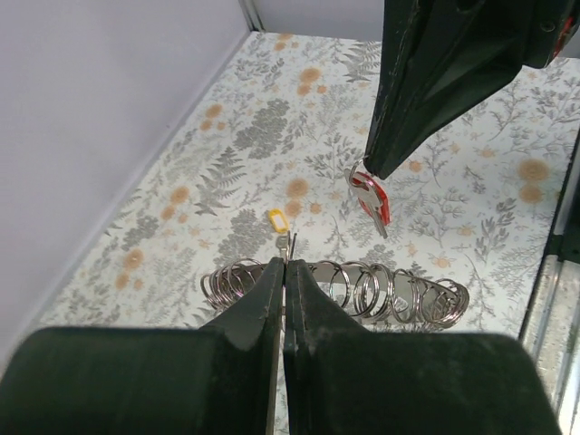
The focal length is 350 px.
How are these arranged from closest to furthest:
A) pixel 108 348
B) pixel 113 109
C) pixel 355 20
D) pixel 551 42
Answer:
pixel 108 348 < pixel 551 42 < pixel 113 109 < pixel 355 20

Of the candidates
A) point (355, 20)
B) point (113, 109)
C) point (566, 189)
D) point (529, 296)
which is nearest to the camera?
point (529, 296)

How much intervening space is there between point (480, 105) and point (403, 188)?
0.666 feet

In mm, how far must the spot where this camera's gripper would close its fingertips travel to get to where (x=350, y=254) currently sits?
389

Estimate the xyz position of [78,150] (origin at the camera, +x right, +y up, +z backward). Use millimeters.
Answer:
(-392, 131, -640)

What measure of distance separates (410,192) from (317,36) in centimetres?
46.6

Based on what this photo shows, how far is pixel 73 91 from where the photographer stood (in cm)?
60.2

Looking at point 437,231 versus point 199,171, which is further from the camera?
point 199,171

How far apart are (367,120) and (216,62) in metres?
0.433

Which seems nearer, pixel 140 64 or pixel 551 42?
pixel 551 42

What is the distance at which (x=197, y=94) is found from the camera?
2.683 ft

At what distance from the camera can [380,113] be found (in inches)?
6.02

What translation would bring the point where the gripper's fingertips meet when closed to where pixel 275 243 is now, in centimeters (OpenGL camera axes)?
(-2.2, -1.5, -42.0)

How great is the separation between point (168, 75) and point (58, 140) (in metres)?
0.266

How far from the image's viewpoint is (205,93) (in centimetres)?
81.0

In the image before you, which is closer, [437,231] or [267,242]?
[437,231]

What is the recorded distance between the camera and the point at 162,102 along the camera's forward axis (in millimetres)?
761

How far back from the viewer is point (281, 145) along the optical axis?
2.187ft

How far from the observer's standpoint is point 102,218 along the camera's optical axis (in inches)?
27.94

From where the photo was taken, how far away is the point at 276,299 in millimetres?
99

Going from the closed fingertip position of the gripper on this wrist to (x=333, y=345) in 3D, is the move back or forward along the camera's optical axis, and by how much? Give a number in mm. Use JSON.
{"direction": "back", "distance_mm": 116}

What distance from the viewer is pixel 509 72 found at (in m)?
0.158

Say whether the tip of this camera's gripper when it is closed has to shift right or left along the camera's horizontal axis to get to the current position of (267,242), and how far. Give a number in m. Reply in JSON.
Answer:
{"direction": "left", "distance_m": 0.036}

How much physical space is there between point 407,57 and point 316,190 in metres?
0.458

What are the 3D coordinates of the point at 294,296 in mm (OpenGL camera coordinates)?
(1, -21, -99)

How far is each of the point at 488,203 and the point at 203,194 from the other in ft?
1.568

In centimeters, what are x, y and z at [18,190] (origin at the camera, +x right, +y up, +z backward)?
(-45.3, 5.2, -57.6)
